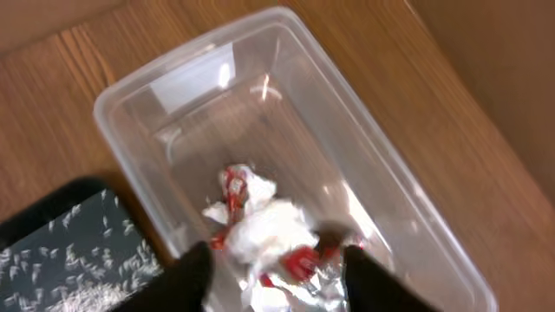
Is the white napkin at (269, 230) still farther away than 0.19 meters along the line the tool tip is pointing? nope
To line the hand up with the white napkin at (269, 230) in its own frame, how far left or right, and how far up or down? left by 0.008 meters, down by 0.101 meters
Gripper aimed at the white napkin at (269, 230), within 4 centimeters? nope
